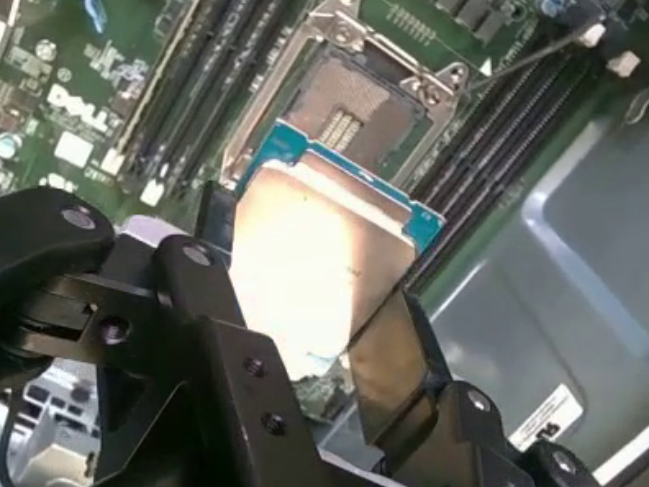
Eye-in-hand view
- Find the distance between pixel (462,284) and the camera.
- 31.9 centimeters
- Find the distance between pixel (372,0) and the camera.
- 26.6 centimeters
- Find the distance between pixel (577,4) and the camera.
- 27.0 centimeters
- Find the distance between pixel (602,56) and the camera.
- 27.2 centimeters
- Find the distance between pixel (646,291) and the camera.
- 22.4 centimeters
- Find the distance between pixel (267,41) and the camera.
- 26.6 centimeters
